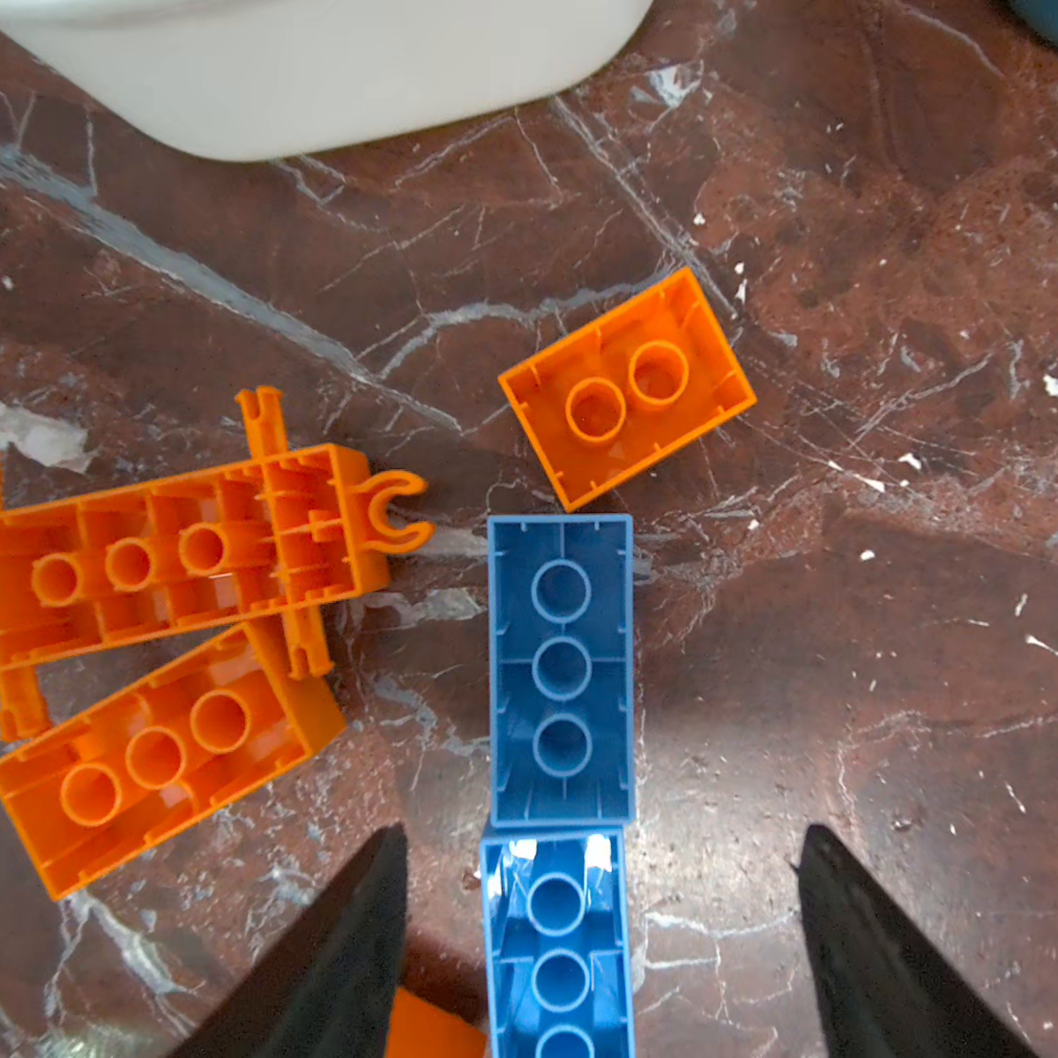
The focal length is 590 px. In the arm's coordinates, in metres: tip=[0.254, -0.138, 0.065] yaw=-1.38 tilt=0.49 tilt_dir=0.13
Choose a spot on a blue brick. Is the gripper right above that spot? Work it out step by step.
Blue brick: at (560, 570)
Spot straight below the gripper: (589, 773)
Error right in the picture ≈ -0.007 m
Error up in the picture ≈ 0.042 m
Picture right, in the arm's axes = (cos(yaw), sin(yaw)) = (cos(-1.38), sin(-1.38)) = (0.190, -0.982)
Picture up, in the arm's axes = (-sin(yaw), cos(yaw)) = (0.982, 0.190)
Move = error right * picture right + error up * picture up = -0.007 * (0.190, -0.982) + 0.042 * (0.982, 0.190) = (0.040, 0.015) m
Goal = tip + move = (0.254, -0.138) + (0.040, 0.015) = (0.294, -0.123) m
Distance to move = sqrt(0.040^2 + 0.015^2) = 0.043 m
Lined up (within 0.02 m)? 0.043 >= 0.02, so no
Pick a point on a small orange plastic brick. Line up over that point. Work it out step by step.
Small orange plastic brick: at (636, 383)
Spot straight below the gripper: (589, 773)
Error right in the picture ≈ 0.010 m
Error up in the picture ≈ 0.082 m
Picture right, in the arm's axes = (cos(yaw), sin(yaw)) = (cos(-1.38), sin(-1.38)) = (0.190, -0.982)
Picture up, in the arm's axes = (-sin(yaw), cos(yaw)) = (0.982, 0.190)
Move = error right * picture right + error up * picture up = 0.010 * (0.190, -0.982) + 0.082 * (0.982, 0.190) = (0.082, 0.006) m
Goal = tip + move = (0.254, -0.138) + (0.082, 0.006) = (0.336, -0.132) m
Distance to move = sqrt(0.082^2 + 0.006^2) = 0.082 m
Lined up before the move (within 0.02 m)? 0.082 >= 0.02, so no
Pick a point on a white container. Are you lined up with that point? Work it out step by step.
White container: at (236, 78)
Spot straight below the gripper: (589, 773)
Error right in the picture ≈ -0.068 m
Error up in the picture ≈ 0.131 m
Picture right, in the arm's axes = (cos(yaw), sin(yaw)) = (cos(-1.38), sin(-1.38)) = (0.190, -0.982)
Picture up, in the arm's axes = (-sin(yaw), cos(yaw)) = (0.982, 0.190)
Move = error right * picture right + error up * picture up = -0.068 * (0.190, -0.982) + 0.131 * (0.982, 0.190) = (0.116, 0.092) m
Goal = tip + move = (0.254, -0.138) + (0.116, 0.092) = (0.370, -0.046) m
Distance to move = sqrt(0.116^2 + 0.092^2) = 0.148 m
Lined up (within 0.02 m)? 0.148 >= 0.02, so no
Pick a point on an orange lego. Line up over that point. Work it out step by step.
Orange lego: at (219, 721)
Spot straight below the gripper: (589, 773)
Error right in the picture ≈ -0.082 m
Error up in the picture ≈ 0.011 m
Picture right, in the arm's axes = (cos(yaw), sin(yaw)) = (cos(-1.38), sin(-1.38)) = (0.190, -0.982)
Picture up, in the arm's axes = (-sin(yaw), cos(yaw)) = (0.982, 0.190)
Move = error right * picture right + error up * picture up = -0.082 * (0.190, -0.982) + 0.011 * (0.982, 0.190) = (-0.005, 0.083) m
Goal = tip + move = (0.254, -0.138) + (-0.005, 0.083) = (0.249, -0.055) m
Distance to move = sqrt((-0.005)^2 + 0.083^2) = 0.083 m
Lined up before the move (within 0.02 m)? 0.083 >= 0.02, so no
